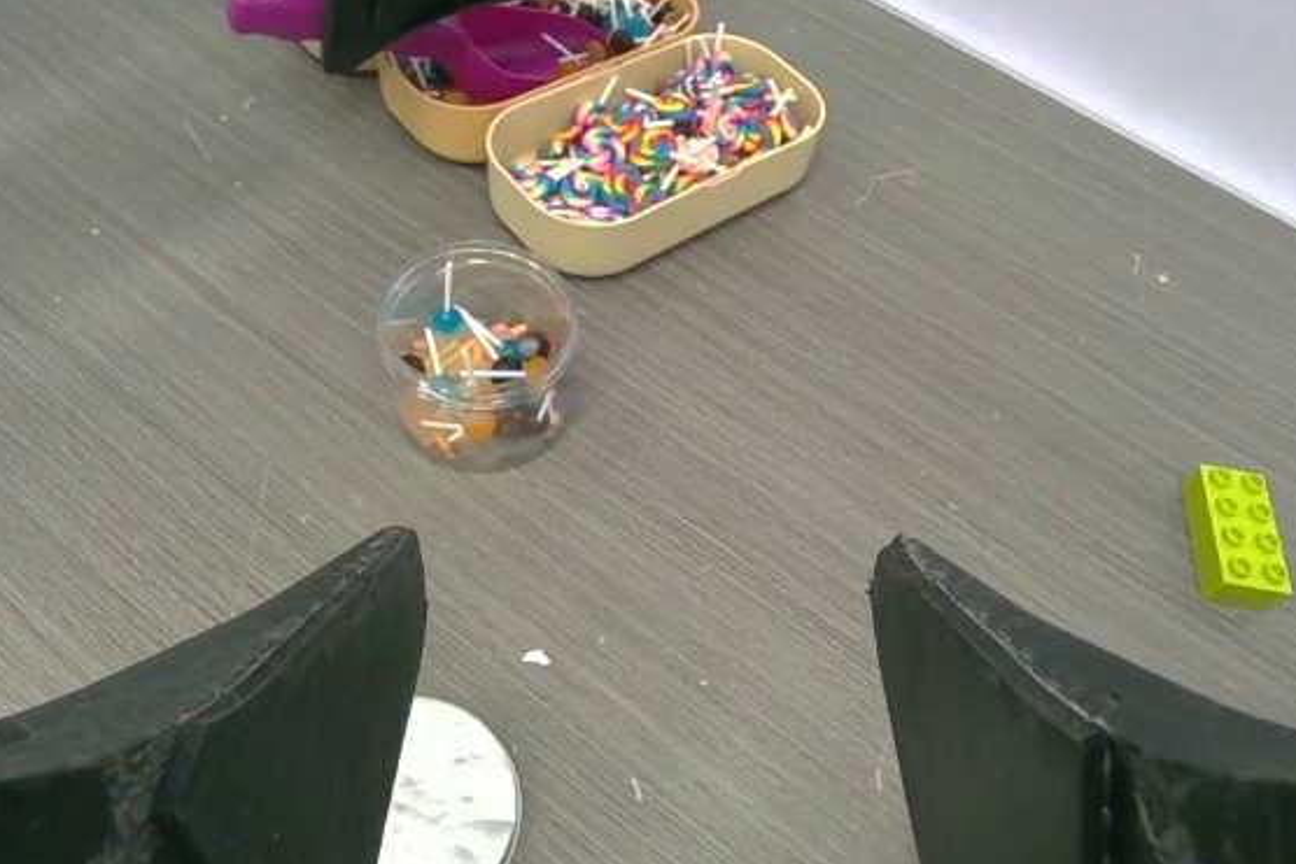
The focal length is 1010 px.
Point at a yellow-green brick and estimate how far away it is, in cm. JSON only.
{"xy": [1231, 511], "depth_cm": 46.3}
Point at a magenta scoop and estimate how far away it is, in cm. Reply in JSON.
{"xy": [495, 45], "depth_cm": 53.9}
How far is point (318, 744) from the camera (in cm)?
10.4
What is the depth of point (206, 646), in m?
0.10
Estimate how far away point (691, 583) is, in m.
0.43
